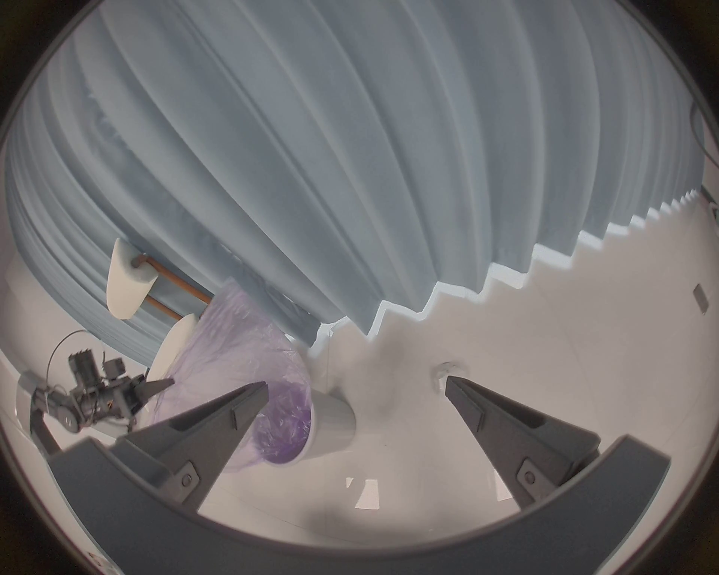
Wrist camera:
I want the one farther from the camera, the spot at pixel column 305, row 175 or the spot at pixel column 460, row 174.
The spot at pixel column 305, row 175.
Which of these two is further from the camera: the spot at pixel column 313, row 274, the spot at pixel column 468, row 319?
The spot at pixel column 468, row 319.
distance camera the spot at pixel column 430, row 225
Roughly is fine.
44 centimetres.
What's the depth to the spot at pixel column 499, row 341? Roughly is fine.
47 centimetres.
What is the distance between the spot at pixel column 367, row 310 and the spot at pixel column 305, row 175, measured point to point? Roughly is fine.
44 centimetres.
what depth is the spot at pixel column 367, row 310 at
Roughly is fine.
64 centimetres.
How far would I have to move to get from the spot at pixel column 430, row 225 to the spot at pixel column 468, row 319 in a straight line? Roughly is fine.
32 centimetres.
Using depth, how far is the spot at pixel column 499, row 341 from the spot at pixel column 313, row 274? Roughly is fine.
54 centimetres.
